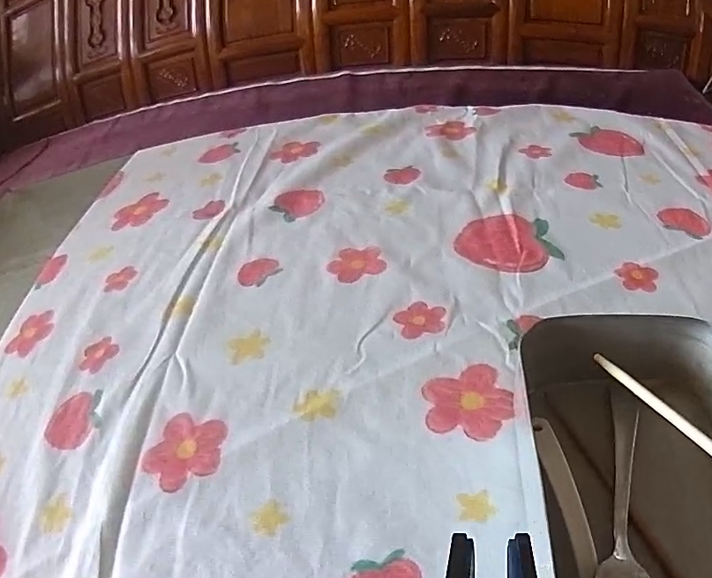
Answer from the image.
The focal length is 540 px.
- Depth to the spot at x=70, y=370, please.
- ~15.0 inches
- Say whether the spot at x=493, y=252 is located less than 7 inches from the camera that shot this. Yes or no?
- No
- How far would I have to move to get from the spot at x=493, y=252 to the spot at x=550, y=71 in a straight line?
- ~34.5 inches
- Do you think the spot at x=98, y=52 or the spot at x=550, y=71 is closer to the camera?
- The spot at x=550, y=71
